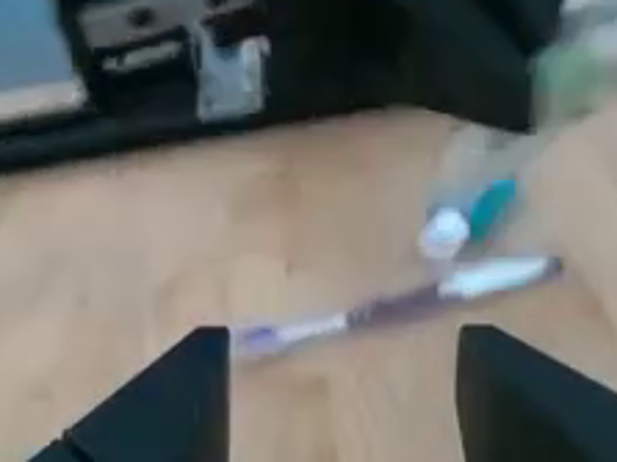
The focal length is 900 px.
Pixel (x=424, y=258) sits 51 centimetres from the camera.
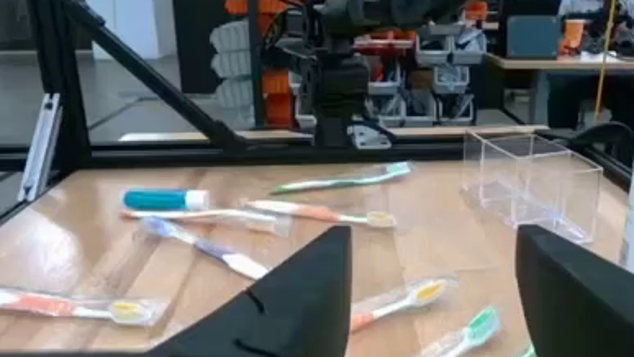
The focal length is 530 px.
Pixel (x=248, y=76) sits 282 centimetres from the camera.
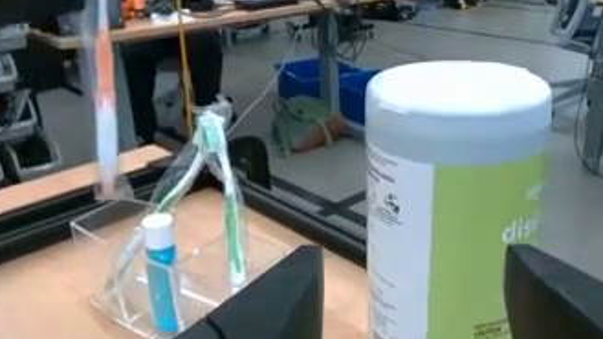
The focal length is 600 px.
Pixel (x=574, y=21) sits 318 centimetres from the camera.
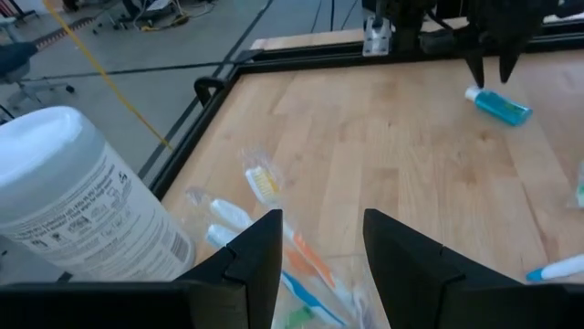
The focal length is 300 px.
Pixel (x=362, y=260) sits 32 centimetres from the camera.
